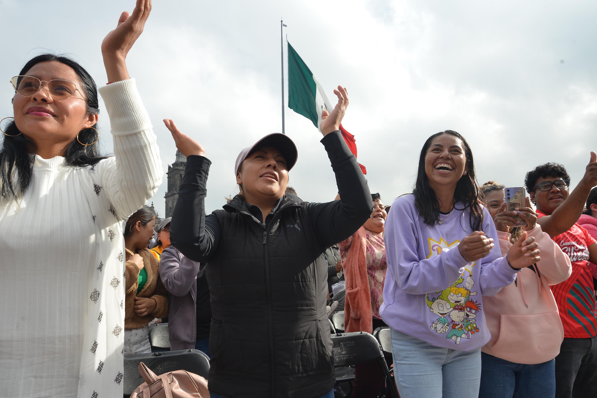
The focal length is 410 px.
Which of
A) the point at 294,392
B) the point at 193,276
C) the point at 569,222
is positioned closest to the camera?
the point at 294,392

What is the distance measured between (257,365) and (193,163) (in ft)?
2.85

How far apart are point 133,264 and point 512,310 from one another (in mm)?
2849

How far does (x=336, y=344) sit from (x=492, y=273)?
1.33 metres

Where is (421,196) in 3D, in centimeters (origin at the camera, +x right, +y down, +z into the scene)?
(71, -2, 238)

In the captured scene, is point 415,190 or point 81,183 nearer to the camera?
point 81,183

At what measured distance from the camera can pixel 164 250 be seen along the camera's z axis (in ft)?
12.2

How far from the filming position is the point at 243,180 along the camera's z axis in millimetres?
1990

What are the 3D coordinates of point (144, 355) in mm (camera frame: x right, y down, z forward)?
(-955, 973, 2478)

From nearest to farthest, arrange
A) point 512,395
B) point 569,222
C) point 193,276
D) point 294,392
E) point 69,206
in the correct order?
point 69,206, point 294,392, point 512,395, point 569,222, point 193,276

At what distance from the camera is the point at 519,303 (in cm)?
239

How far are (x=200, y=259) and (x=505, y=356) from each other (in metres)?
1.78

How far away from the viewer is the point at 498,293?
7.92 ft

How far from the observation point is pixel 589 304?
2992 mm

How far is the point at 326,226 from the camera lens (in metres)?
1.85

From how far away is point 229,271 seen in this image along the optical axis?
5.78 ft

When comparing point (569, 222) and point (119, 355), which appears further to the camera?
point (569, 222)

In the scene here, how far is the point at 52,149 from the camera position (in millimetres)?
1454

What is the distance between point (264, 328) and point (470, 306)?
3.74 ft

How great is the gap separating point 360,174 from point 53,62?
49.3 inches

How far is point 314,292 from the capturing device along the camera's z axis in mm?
1789

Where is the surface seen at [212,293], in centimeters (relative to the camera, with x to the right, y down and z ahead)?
(-40, 43, 185)
